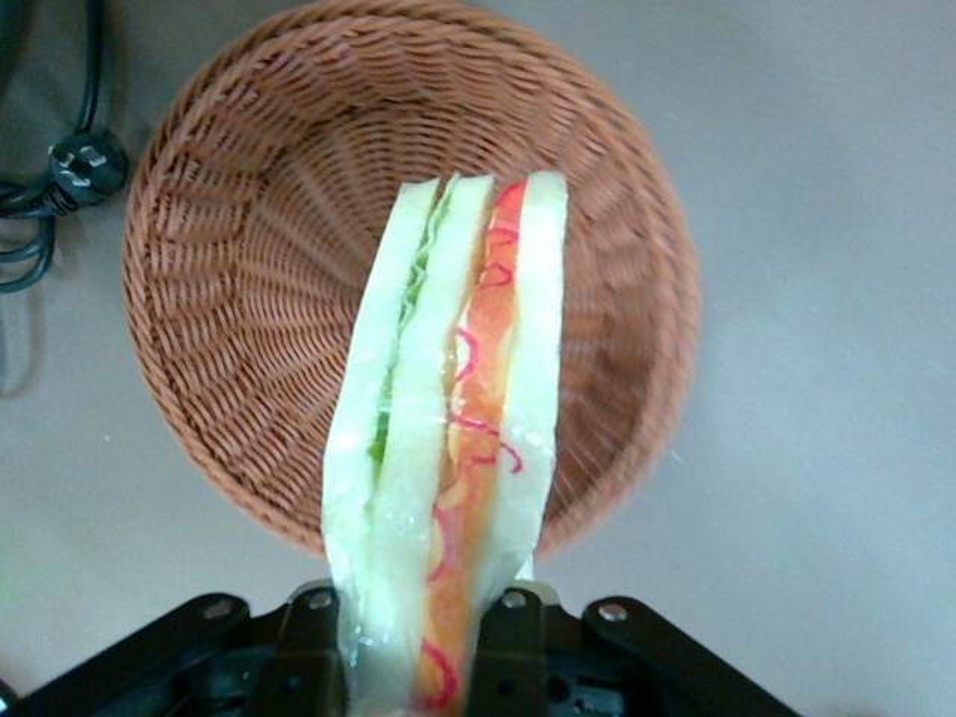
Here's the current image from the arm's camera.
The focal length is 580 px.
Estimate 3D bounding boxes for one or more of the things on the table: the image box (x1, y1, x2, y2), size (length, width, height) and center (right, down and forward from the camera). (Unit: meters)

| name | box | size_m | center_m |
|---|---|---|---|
| black power plug | [43, 128, 128, 215] | [0.057, 0.034, 0.037] | [-0.223, -0.102, 0.334] |

